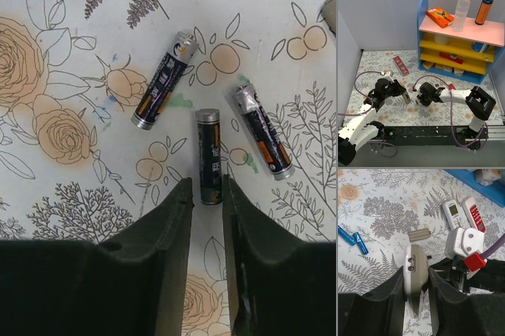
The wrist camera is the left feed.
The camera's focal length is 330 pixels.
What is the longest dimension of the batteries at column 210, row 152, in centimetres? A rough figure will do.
4
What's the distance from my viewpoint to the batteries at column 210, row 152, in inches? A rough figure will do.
6
